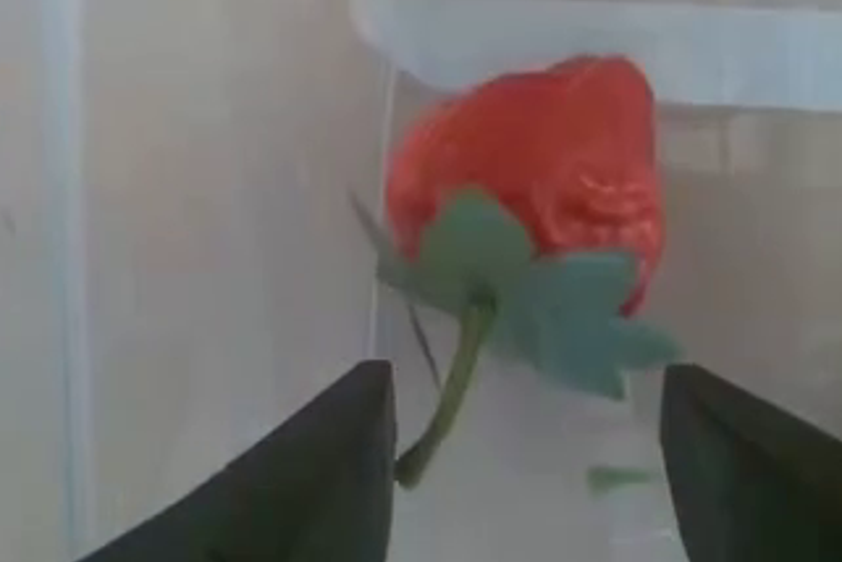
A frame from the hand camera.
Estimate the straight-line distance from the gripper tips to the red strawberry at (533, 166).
About 1.3 inches.
